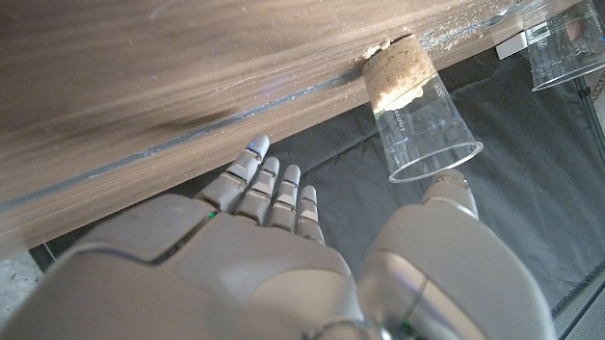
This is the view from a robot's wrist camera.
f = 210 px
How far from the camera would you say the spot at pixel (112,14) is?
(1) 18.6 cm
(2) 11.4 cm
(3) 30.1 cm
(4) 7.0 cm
(4)

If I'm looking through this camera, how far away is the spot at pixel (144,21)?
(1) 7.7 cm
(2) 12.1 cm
(1)

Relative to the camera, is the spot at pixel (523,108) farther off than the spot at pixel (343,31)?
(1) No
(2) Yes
(2)

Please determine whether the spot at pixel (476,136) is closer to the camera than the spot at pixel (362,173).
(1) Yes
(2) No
(2)

